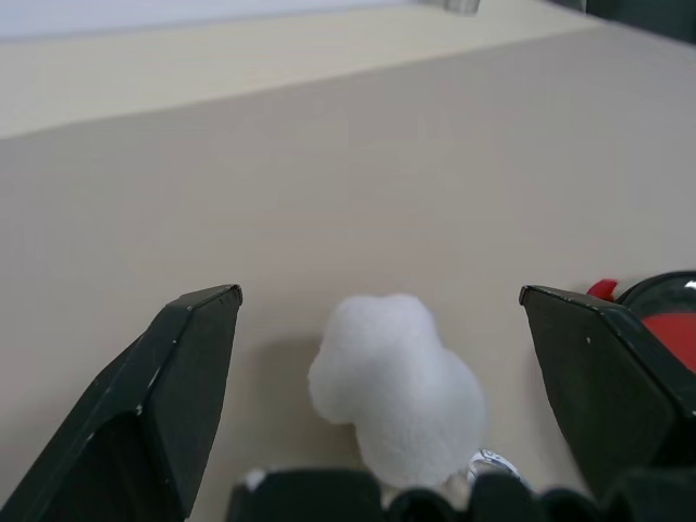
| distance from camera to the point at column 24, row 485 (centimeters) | 5.3 |
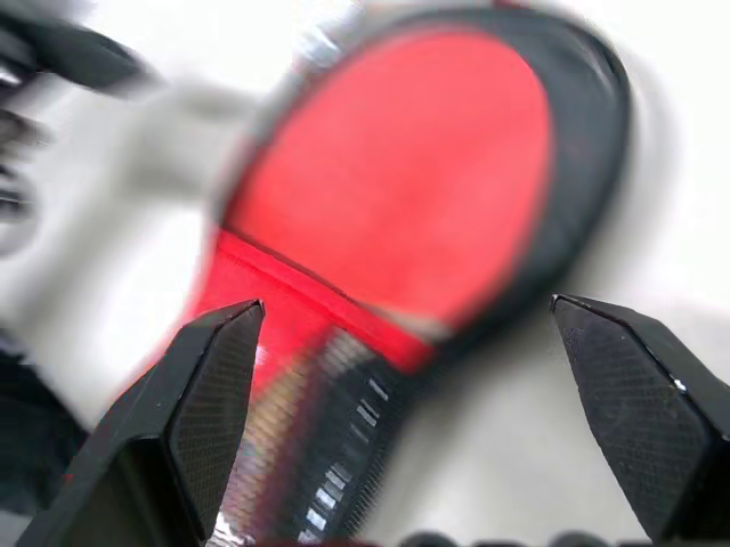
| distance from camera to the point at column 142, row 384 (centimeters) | 6.6 |
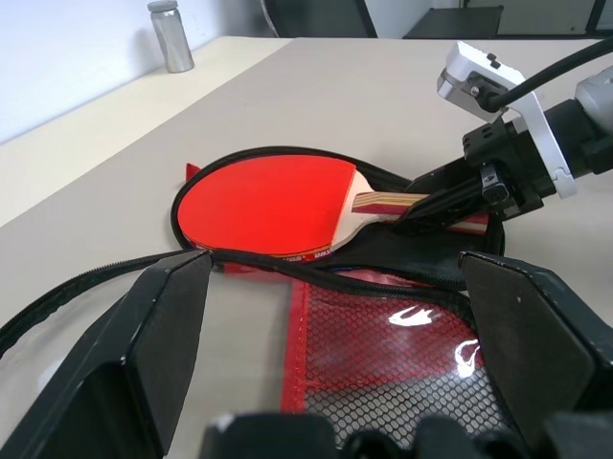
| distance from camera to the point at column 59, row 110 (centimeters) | 57.0 |
